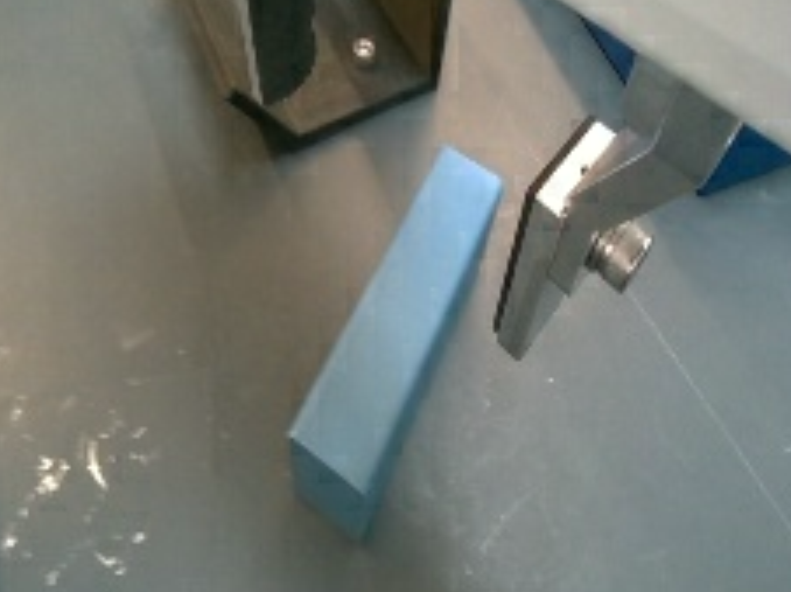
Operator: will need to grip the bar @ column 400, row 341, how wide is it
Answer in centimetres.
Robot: 2.7 centimetres
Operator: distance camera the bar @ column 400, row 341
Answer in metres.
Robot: 0.166 metres
